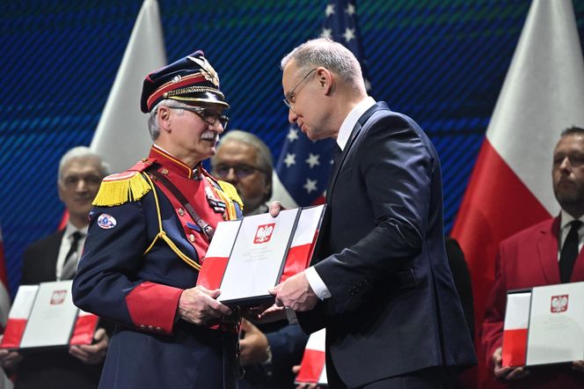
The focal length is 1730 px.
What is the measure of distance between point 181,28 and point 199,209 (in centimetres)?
647

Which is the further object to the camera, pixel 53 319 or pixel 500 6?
pixel 500 6

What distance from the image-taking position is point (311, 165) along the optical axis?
400 inches

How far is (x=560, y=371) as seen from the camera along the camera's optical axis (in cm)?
735

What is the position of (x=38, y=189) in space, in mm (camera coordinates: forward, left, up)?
(12031, 1766, 34)

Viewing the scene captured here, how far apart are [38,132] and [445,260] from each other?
7644 millimetres

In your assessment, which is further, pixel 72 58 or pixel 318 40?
pixel 72 58

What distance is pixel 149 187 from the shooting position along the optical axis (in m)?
5.37

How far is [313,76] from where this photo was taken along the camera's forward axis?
516 cm

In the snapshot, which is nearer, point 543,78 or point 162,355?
point 162,355

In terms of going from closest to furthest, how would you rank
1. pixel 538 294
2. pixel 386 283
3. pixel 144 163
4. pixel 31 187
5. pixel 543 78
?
pixel 386 283 → pixel 144 163 → pixel 538 294 → pixel 543 78 → pixel 31 187

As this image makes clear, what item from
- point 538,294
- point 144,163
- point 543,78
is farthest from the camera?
point 543,78

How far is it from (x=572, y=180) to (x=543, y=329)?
1.55 meters

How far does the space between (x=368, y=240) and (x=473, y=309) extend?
150 inches

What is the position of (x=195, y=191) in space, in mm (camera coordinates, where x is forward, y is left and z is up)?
(5590, 311, 10)

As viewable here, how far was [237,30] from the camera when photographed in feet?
37.9

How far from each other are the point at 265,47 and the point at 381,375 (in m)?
7.09

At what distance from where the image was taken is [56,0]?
12.3 meters

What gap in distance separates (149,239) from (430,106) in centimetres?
556

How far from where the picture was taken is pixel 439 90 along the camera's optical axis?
10.6 m

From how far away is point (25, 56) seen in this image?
12352 millimetres

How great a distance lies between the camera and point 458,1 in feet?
35.4

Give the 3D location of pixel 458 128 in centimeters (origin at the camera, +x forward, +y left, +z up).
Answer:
(1062, -102, 41)
